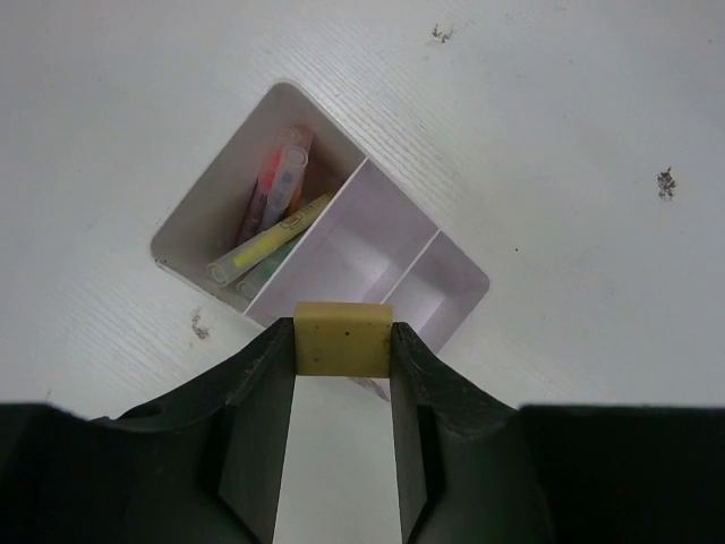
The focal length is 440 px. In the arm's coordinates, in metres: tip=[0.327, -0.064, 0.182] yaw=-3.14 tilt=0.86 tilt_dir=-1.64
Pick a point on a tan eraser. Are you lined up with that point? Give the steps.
Tan eraser: at (343, 338)
Where the gripper would land if lowered straight down: (341, 329)
Offset right in the image ≈ 0.001 m
Offset up in the image ≈ -0.002 m
Image right, in the arm's axes = (cos(yaw), sin(yaw)) = (cos(-3.14), sin(-3.14)) = (-1.000, -0.002)
Image up, in the arm's axes = (-sin(yaw), cos(yaw)) = (0.002, -1.000)
Move = offset right * image right + offset up * image up = 0.001 * (-1.000, -0.002) + (-0.002) * (0.002, -1.000) = (-0.001, 0.002) m
Target = tip + move = (0.327, -0.064) + (-0.001, 0.002) = (0.326, -0.062) m
Distance to move = sqrt((-0.001)^2 + 0.002^2) = 0.002 m
Lined up (within 0.02 m)? 0.002 < 0.02, so yes
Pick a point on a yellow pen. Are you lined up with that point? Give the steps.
Yellow pen: at (266, 244)
Where the gripper would land if lowered straight down: (341, 329)
Offset right in the image ≈ -0.034 m
Offset up in the image ≈ 0.032 m
Image right, in the arm's axes = (cos(yaw), sin(yaw)) = (cos(-3.14), sin(-3.14)) = (-1.000, -0.002)
Image up, in the arm's axes = (-sin(yaw), cos(yaw)) = (0.002, -1.000)
Move = offset right * image right + offset up * image up = -0.034 * (-1.000, -0.002) + 0.032 * (0.002, -1.000) = (0.034, -0.032) m
Target = tip + move = (0.327, -0.064) + (0.034, -0.032) = (0.361, -0.096) m
Distance to move = sqrt(0.034^2 + (-0.032)^2) = 0.047 m
Lined up (within 0.02 m)? 0.047 >= 0.02, so no
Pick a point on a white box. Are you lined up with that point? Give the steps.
White box: at (207, 195)
Where the gripper would land if lowered straight down: (341, 329)
Offset right in the image ≈ -0.057 m
Offset up in the image ≈ 0.052 m
Image right, in the arm's axes = (cos(yaw), sin(yaw)) = (cos(-3.14), sin(-3.14)) = (-1.000, -0.002)
Image up, in the arm's axes = (-sin(yaw), cos(yaw)) = (0.002, -1.000)
Move = offset right * image right + offset up * image up = -0.057 * (-1.000, -0.002) + 0.052 * (0.002, -1.000) = (0.057, -0.052) m
Target = tip + move = (0.327, -0.064) + (0.057, -0.052) = (0.384, -0.116) m
Distance to move = sqrt(0.057^2 + (-0.052)^2) = 0.077 m
Lined up (within 0.02 m)? 0.077 >= 0.02, so no
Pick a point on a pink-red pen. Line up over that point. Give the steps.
Pink-red pen: at (270, 170)
Where the gripper would land if lowered straight down: (341, 329)
Offset right in the image ≈ -0.033 m
Offset up in the image ≈ 0.070 m
Image right, in the arm's axes = (cos(yaw), sin(yaw)) = (cos(-3.14), sin(-3.14)) = (-1.000, -0.002)
Image up, in the arm's axes = (-sin(yaw), cos(yaw)) = (0.002, -1.000)
Move = offset right * image right + offset up * image up = -0.033 * (-1.000, -0.002) + 0.070 * (0.002, -1.000) = (0.033, -0.070) m
Target = tip + move = (0.327, -0.064) + (0.033, -0.070) = (0.360, -0.134) m
Distance to move = sqrt(0.033^2 + (-0.070)^2) = 0.077 m
Lined up to begin with (within 0.02 m)? 0.077 >= 0.02, so no
